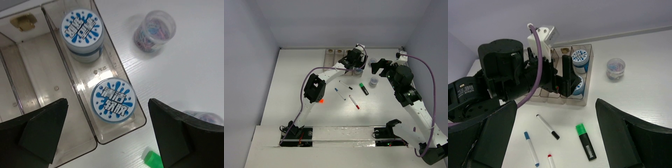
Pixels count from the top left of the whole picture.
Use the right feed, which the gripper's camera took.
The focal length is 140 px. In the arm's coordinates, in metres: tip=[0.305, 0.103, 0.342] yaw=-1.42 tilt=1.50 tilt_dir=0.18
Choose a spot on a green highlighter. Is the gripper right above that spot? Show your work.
Green highlighter: at (585, 142)
Where the gripper would land: (597, 152)
Error right in the image ≈ -0.029 m
Error up in the image ≈ 0.028 m
Image right, in the arm's axes = (cos(yaw), sin(yaw)) = (cos(-1.42), sin(-1.42)) = (0.150, -0.989)
Image up, in the arm's axes = (-sin(yaw), cos(yaw)) = (0.989, 0.150)
Move = error right × image right + error up × image up = -0.029 × (0.150, -0.989) + 0.028 × (0.989, 0.150) = (0.023, 0.033) m
New position = tip + move = (0.305, 0.103) + (0.023, 0.033) = (0.328, 0.136) m
Distance to move = √(0.023² + 0.033²) = 0.040 m
Lined up (within 0.02 m)? 0.040 ≥ 0.02, so no
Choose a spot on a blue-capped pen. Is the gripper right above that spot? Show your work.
Blue-capped pen: at (531, 148)
Where the gripper would land: (597, 152)
Error right in the image ≈ -0.212 m
Error up in the image ≈ 0.022 m
Image right, in the arm's axes = (cos(yaw), sin(yaw)) = (cos(-1.42), sin(-1.42)) = (0.150, -0.989)
Image up, in the arm's axes = (-sin(yaw), cos(yaw)) = (0.989, 0.150)
Move = error right × image right + error up × image up = -0.212 × (0.150, -0.989) + 0.022 × (0.989, 0.150) = (-0.010, 0.213) m
New position = tip + move = (0.305, 0.103) + (-0.010, 0.213) = (0.295, 0.316) m
Distance to move = √((-0.010)² + 0.213²) = 0.213 m
Lined up (within 0.02 m)? 0.213 ≥ 0.02, so no
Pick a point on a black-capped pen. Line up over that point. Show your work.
Black-capped pen: at (548, 127)
Where the gripper would land: (597, 152)
Error right in the image ≈ -0.155 m
Error up in the image ≈ 0.087 m
Image right, in the arm's axes = (cos(yaw), sin(yaw)) = (cos(-1.42), sin(-1.42)) = (0.150, -0.989)
Image up, in the arm's axes = (-sin(yaw), cos(yaw)) = (0.989, 0.150)
Move = error right × image right + error up × image up = -0.155 × (0.150, -0.989) + 0.087 × (0.989, 0.150) = (0.063, 0.166) m
New position = tip + move = (0.305, 0.103) + (0.063, 0.166) = (0.368, 0.269) m
Distance to move = √(0.063² + 0.166²) = 0.178 m
Lined up before moving (within 0.02 m)? 0.178 ≥ 0.02, so no
